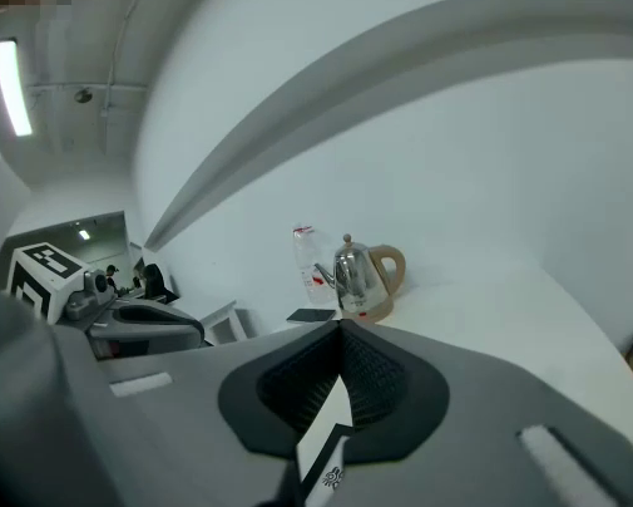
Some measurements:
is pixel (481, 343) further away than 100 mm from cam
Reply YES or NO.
YES
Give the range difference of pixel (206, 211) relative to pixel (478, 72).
980 mm
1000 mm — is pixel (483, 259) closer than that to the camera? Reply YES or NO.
YES
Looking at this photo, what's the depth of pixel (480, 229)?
393 mm
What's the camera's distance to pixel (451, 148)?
371 mm
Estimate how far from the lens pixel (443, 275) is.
495 mm
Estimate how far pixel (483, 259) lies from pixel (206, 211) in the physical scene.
1508 mm
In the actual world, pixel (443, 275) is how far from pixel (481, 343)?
274 mm
